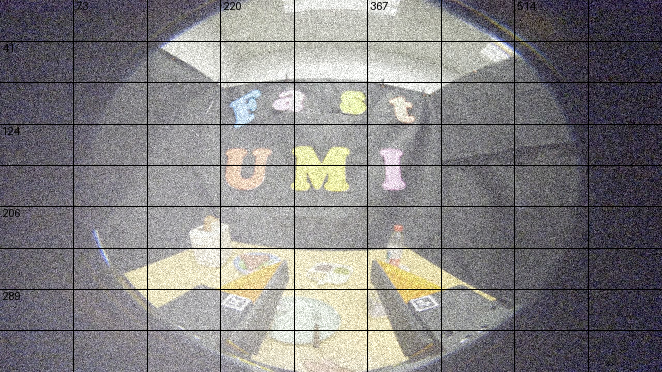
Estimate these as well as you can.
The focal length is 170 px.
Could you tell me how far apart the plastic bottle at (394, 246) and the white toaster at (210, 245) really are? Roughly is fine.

67 centimetres.

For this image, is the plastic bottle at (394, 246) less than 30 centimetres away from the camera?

No.

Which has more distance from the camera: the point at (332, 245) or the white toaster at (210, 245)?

The point at (332, 245).

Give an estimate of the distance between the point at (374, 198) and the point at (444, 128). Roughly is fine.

83 centimetres.

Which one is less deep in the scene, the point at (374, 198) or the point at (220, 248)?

The point at (220, 248).

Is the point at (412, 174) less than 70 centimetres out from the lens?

No.

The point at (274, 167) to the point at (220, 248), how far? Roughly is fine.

65 centimetres.

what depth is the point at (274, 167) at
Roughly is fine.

97 centimetres.

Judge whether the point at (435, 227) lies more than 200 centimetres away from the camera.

No.

